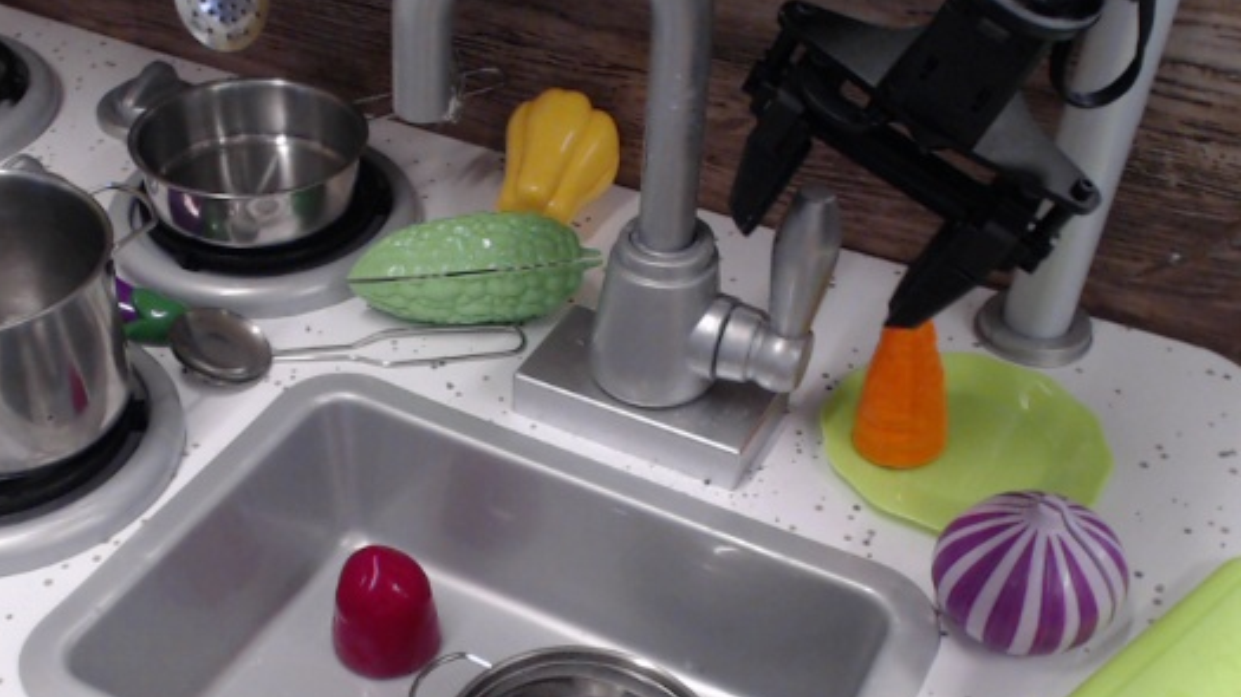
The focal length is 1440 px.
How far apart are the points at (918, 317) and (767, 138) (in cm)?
7.4
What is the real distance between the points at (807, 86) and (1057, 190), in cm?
7.6
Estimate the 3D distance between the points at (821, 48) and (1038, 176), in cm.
7.0
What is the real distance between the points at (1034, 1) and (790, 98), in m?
0.074
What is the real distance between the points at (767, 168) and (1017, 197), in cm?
7.2
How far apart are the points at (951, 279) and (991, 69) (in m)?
0.068
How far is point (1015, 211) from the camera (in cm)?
41.0
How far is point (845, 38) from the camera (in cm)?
40.6
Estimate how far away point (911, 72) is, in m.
0.389
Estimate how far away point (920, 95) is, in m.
0.392
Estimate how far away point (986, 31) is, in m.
0.370
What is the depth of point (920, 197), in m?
0.423
